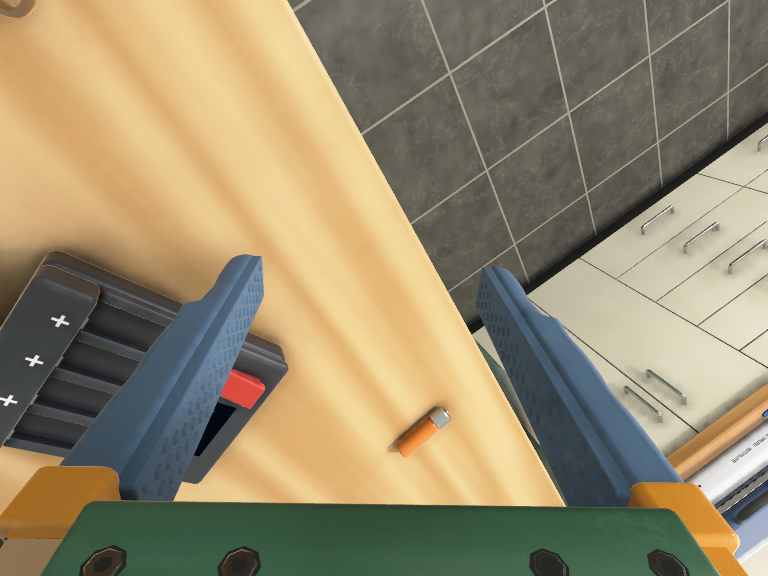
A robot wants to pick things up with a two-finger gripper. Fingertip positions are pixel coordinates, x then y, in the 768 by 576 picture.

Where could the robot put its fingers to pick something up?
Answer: [[403, 417], [439, 433]]

